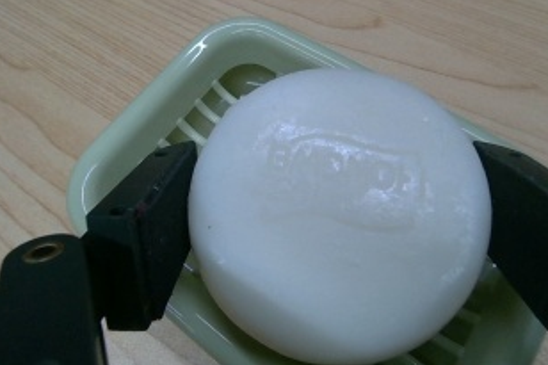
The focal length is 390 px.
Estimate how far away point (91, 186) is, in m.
0.106
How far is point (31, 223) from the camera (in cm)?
13.6
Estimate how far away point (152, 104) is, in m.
0.116
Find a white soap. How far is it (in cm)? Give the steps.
Position in the image: (338, 207)
Edge pixels: (191, 217), (490, 217)
Apparent size = 490 - 191 = 299 px
Actual size ≈ 5.8 cm
Depth = focal length * actual size / apparent size = 390 * 5.8 / 299 = 7.6 cm
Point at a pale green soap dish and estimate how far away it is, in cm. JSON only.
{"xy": [246, 50], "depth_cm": 12.7}
